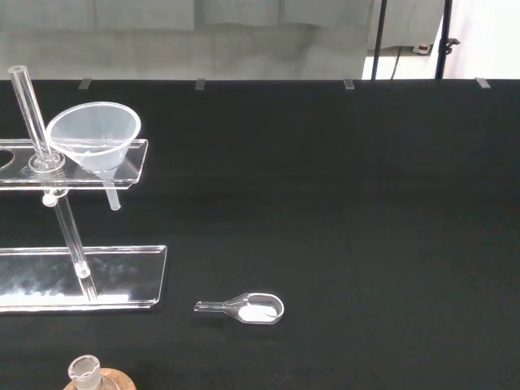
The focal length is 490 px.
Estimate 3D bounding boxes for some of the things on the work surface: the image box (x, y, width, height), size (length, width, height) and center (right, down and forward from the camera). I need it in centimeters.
1. clear plastic scoop: [194, 293, 90, 31], [10.5, 3.0, 1.6], [-2.5, 13.5, 59.2] cm

